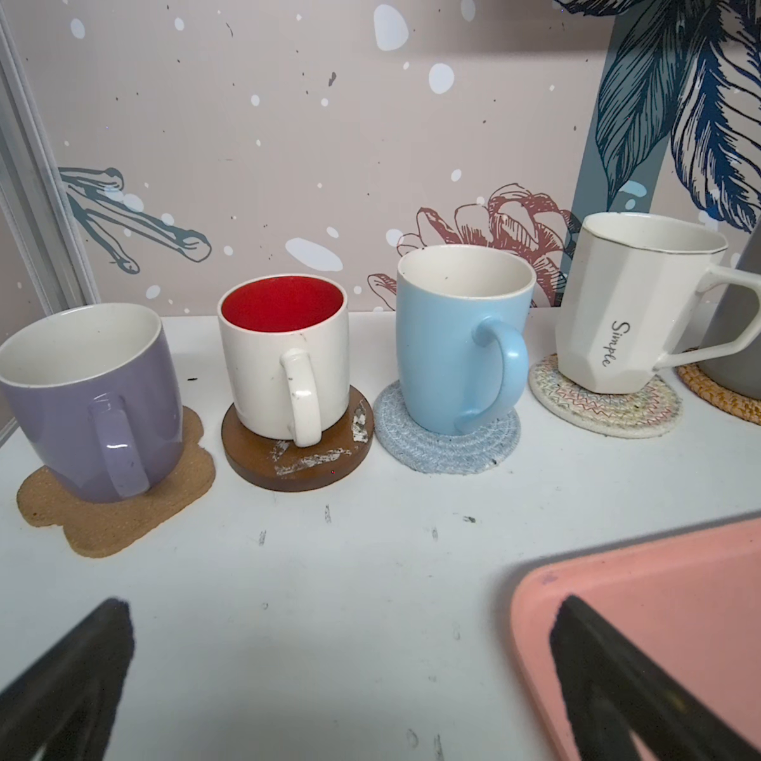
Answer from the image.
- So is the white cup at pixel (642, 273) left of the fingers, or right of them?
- Right
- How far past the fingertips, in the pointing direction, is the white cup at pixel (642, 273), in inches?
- Roughly 7.8in
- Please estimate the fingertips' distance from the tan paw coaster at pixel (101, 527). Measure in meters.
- Roughly 0.208m
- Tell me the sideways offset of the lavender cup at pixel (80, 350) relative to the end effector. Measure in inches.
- Left: 6.4in
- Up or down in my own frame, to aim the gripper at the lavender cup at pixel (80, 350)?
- Down
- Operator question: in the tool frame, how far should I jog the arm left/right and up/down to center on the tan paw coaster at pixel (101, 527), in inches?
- Left: 5.3in / down: 3.9in
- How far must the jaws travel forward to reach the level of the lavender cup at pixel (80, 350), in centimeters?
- Roughly 19.2cm
